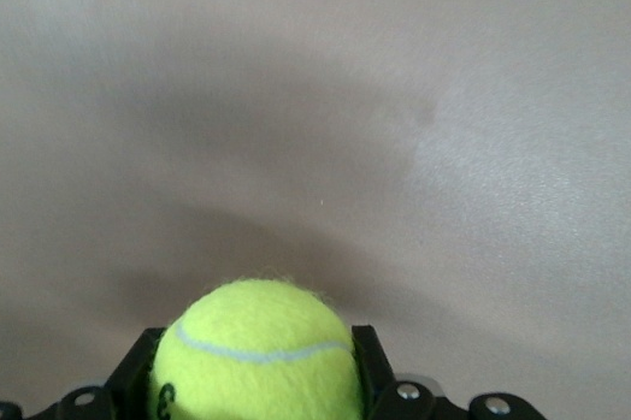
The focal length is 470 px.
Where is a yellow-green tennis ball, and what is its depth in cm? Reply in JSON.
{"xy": [254, 390], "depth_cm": 10.8}
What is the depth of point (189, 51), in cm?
20.0
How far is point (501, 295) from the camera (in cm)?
19.4
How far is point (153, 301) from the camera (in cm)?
21.3
